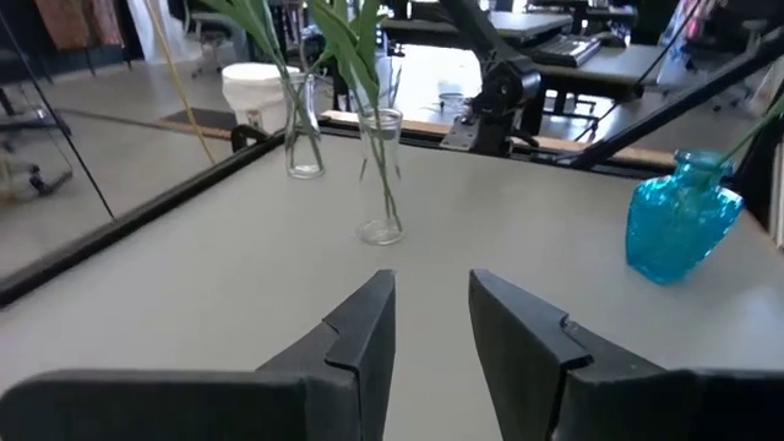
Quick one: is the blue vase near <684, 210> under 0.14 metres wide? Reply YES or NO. YES
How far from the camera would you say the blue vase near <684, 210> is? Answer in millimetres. 358 millimetres
